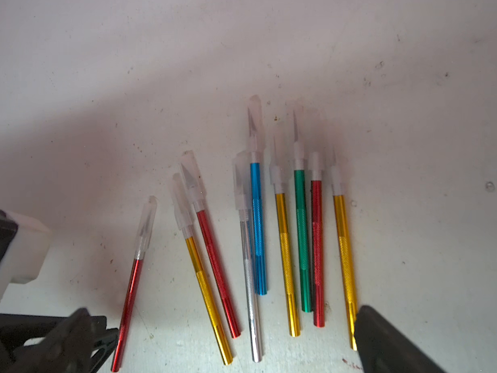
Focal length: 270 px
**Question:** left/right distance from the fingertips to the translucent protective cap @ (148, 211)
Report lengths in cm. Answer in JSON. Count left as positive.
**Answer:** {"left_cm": 7.6}

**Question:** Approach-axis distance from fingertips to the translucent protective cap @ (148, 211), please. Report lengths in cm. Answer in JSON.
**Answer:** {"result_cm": 15.3}

